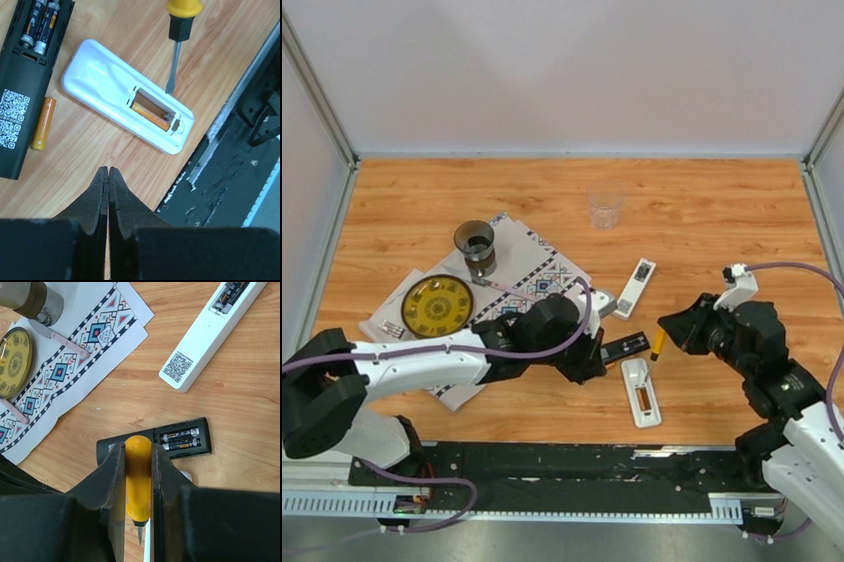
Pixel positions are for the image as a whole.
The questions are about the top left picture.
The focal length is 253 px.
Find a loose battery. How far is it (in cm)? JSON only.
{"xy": [43, 124], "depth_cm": 19.9}
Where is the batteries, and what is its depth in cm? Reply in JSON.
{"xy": [151, 114], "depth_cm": 22.7}
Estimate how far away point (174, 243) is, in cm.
3.1
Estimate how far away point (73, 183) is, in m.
0.222
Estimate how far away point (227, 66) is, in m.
0.287
